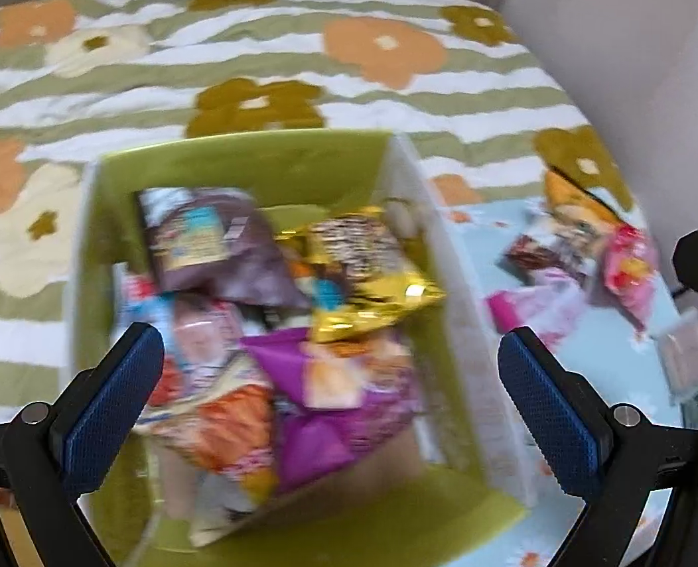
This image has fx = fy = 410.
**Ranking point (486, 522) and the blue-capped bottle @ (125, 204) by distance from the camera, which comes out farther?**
No blue-capped bottle in this image.

